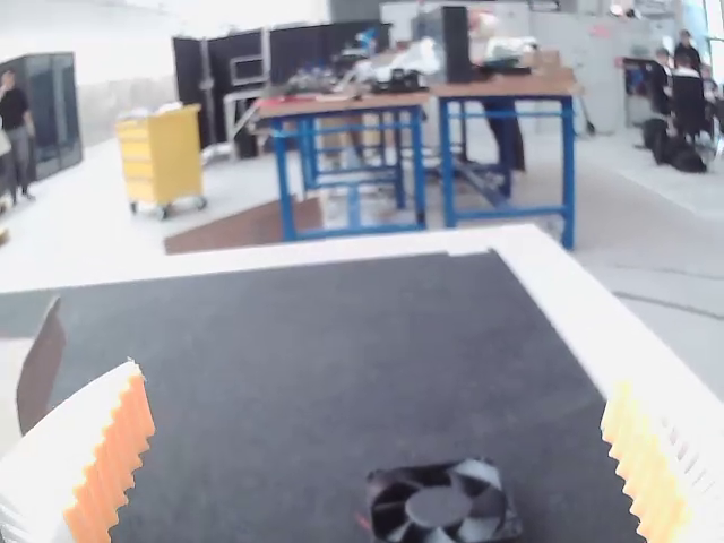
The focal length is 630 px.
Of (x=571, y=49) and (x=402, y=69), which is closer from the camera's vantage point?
(x=402, y=69)

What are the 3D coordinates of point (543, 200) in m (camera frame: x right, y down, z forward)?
(1.288, -0.629, 4.475)

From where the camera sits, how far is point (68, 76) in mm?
6669

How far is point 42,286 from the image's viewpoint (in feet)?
3.306

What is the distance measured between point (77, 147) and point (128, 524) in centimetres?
786.3

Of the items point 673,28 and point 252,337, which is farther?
point 673,28

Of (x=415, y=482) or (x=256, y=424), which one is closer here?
(x=415, y=482)

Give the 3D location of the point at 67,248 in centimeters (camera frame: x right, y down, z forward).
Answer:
(-235.4, -28.5, 431.0)

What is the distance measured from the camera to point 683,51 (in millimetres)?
6000

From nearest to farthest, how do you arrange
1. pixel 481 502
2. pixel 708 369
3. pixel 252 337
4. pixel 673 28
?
pixel 481 502 < pixel 252 337 < pixel 708 369 < pixel 673 28

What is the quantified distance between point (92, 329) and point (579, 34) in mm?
7713

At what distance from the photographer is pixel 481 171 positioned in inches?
188.76

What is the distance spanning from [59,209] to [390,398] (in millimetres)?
6206

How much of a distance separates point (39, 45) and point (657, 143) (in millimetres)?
7434

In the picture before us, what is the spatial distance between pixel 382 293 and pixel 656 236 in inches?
139.41

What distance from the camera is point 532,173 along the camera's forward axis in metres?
5.530

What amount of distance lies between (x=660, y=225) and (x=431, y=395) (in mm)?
4059

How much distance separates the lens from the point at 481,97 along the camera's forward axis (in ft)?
9.926

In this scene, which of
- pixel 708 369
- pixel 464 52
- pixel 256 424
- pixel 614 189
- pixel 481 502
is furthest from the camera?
pixel 614 189

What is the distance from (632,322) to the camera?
724 millimetres

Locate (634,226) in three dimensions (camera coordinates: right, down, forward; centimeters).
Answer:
(187.7, -41.6, 408.0)

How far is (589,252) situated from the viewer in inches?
141.41

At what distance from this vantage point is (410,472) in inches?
16.68
